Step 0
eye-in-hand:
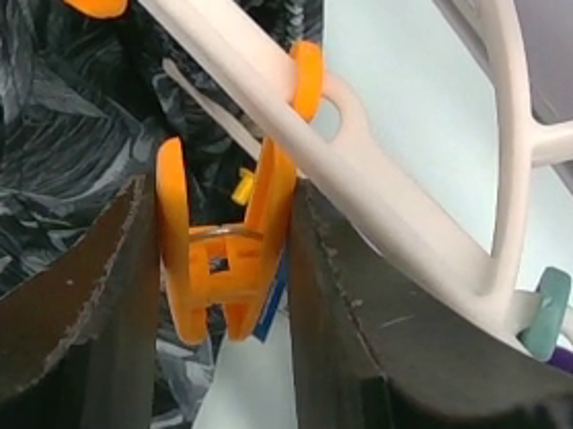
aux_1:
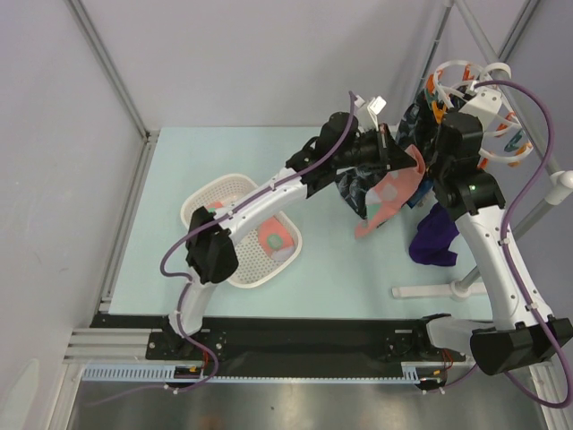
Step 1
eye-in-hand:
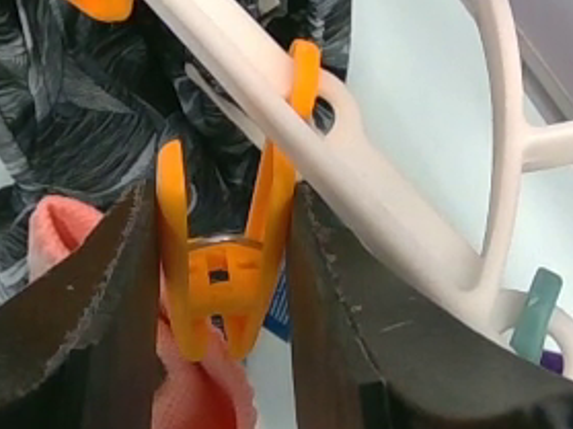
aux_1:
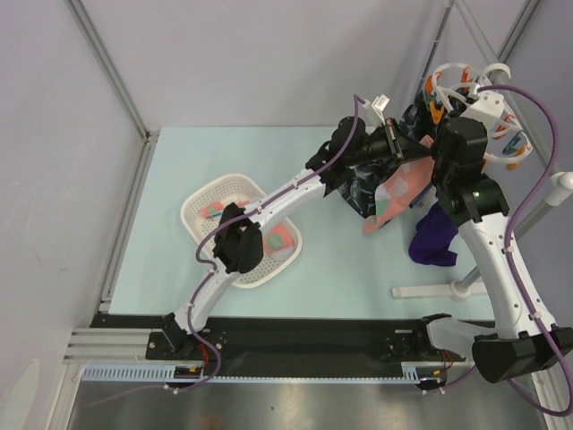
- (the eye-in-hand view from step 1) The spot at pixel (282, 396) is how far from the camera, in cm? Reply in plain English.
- Its depth is about 51.5 cm.
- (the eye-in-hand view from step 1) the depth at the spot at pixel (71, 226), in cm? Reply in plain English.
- 19.1 cm, roughly.
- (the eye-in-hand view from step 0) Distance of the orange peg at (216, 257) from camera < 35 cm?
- yes
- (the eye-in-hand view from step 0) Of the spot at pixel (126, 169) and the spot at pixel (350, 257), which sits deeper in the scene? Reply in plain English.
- That's the spot at pixel (126, 169).
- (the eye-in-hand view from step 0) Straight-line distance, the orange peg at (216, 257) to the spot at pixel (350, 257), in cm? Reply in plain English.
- approx 4.5 cm
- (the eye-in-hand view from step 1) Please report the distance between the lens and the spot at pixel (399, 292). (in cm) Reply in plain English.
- Its depth is about 9.9 cm.
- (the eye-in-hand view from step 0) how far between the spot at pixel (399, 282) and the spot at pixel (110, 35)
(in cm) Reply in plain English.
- Somewhere around 23.8 cm.
